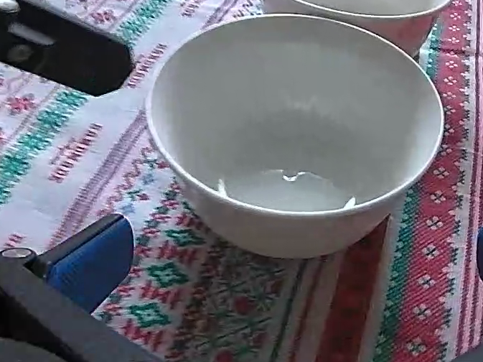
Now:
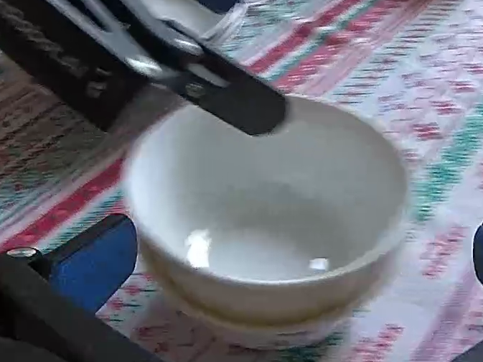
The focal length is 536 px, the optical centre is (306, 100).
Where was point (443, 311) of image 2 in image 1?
[66, 214]
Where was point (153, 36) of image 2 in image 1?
moved
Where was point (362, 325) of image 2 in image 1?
out of view
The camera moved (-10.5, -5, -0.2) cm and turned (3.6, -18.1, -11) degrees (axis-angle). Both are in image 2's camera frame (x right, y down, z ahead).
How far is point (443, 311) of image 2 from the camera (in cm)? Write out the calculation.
Match in image 1: (66, 214)
Lens distortion: too large to triangulate
Estimated depth ≈ 22.8 cm
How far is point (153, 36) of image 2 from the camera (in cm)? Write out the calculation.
Match in image 1: it moved, so can't triangulate
Estimated depth ≈ 12.7 cm
